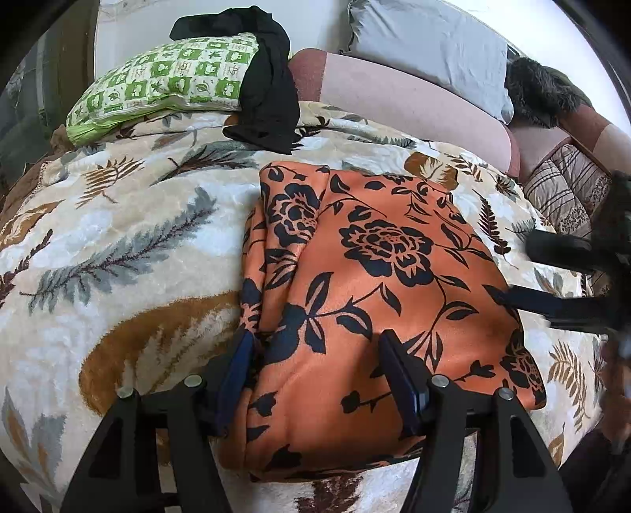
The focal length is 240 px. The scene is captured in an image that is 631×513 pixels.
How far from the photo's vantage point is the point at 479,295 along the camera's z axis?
15.0 centimetres

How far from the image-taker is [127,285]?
15.1 cm

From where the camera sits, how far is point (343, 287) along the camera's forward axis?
13.1 centimetres

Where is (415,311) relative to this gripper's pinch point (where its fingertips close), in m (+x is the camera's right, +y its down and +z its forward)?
(0.060, -0.011, 0.003)

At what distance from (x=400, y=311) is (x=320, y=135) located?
0.400 m

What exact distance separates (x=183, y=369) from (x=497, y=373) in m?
0.199

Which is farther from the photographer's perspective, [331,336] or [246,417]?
[331,336]

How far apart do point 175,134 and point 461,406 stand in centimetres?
46.4

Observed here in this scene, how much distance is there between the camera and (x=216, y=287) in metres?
0.173

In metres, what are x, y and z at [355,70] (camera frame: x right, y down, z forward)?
(0.100, -0.498, 0.440)

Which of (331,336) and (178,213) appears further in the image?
(178,213)

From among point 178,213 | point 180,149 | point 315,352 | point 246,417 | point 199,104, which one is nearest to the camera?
point 246,417

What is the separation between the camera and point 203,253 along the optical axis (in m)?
0.191

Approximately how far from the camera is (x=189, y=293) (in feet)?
0.533

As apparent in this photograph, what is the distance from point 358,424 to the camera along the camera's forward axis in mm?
89

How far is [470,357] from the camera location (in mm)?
122

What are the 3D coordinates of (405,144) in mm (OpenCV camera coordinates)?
(200, -280, 455)

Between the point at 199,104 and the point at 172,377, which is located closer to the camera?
the point at 172,377

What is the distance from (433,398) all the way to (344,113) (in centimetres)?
57.2

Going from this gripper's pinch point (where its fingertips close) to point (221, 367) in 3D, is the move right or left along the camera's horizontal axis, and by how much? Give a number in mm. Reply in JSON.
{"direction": "left", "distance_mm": 35}

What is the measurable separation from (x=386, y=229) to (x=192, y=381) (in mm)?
163

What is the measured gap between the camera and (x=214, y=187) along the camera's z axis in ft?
0.783

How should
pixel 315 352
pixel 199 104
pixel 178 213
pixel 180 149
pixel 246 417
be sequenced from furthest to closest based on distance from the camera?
1. pixel 199 104
2. pixel 180 149
3. pixel 178 213
4. pixel 315 352
5. pixel 246 417

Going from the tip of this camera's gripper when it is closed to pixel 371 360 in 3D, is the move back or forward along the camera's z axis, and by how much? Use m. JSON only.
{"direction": "back", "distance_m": 0.019}

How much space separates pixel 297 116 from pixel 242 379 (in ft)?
1.500

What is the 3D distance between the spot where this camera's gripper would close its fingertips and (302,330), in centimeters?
2.0

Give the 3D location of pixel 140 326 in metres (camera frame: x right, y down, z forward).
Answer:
(-0.123, 0.039, 0.135)
